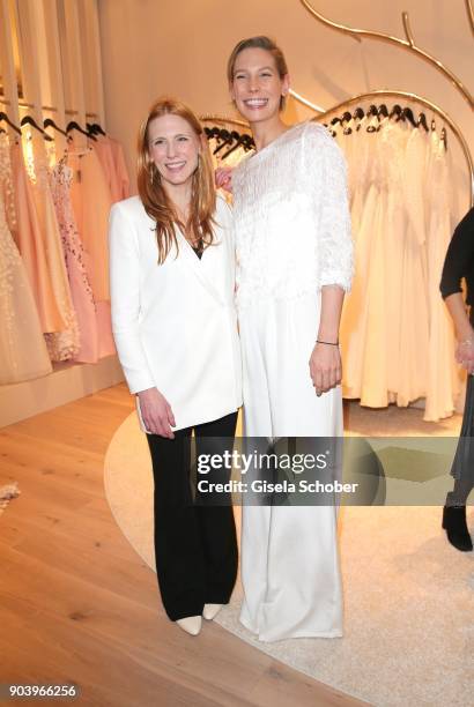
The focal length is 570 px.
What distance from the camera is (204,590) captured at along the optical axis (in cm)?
171

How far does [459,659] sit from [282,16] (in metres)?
3.52

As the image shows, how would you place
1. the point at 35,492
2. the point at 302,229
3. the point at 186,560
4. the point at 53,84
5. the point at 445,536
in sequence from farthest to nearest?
the point at 53,84 → the point at 35,492 → the point at 445,536 → the point at 186,560 → the point at 302,229

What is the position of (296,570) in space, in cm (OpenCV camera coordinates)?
(16, 58, 153)

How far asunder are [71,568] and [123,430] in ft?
4.51

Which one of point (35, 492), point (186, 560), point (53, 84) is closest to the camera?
point (186, 560)

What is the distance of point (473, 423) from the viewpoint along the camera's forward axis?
1.96m

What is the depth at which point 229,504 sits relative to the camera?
1.70 metres

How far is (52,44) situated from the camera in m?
3.67

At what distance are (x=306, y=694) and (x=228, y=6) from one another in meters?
3.85

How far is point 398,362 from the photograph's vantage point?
309 cm

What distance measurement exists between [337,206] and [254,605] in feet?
3.70

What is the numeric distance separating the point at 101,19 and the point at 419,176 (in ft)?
9.06

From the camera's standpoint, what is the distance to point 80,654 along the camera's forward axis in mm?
1586

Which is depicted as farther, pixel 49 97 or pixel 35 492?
pixel 49 97

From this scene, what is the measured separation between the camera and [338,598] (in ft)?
5.13

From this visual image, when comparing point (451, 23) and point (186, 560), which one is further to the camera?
point (451, 23)

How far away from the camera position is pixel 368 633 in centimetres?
163

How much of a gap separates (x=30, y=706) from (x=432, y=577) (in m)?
1.27

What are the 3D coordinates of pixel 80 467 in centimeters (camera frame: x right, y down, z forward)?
(-78, 57, 284)

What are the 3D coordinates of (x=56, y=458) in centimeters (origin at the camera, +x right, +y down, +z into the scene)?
(-94, 54, 296)

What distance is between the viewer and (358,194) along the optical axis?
311cm

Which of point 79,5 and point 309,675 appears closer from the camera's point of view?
point 309,675
